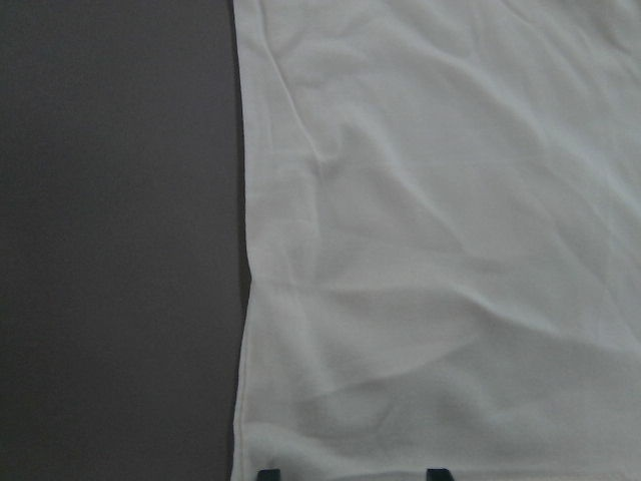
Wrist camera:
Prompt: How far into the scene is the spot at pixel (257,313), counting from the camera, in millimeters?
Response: 168 mm

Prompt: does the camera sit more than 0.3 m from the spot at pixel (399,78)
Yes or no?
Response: no

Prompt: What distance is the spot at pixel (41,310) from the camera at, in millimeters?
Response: 160 mm

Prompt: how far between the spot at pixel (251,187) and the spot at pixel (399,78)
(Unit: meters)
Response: 0.075 m

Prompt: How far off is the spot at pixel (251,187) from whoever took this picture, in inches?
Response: 6.9 in

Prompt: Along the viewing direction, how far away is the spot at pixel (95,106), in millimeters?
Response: 173 mm

